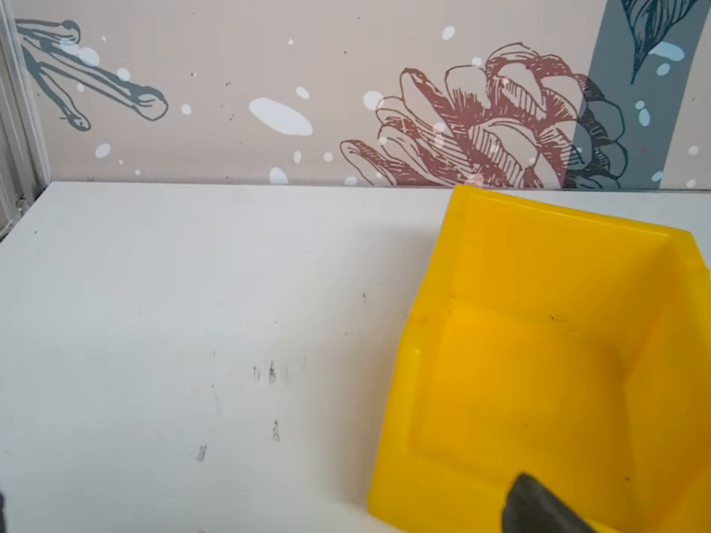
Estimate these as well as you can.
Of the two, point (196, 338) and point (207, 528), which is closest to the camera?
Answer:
Point (207, 528)
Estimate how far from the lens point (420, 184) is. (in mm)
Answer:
536 mm
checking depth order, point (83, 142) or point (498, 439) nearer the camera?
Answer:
Point (498, 439)
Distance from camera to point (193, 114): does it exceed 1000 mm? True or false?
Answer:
False
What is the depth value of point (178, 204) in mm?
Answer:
434 mm
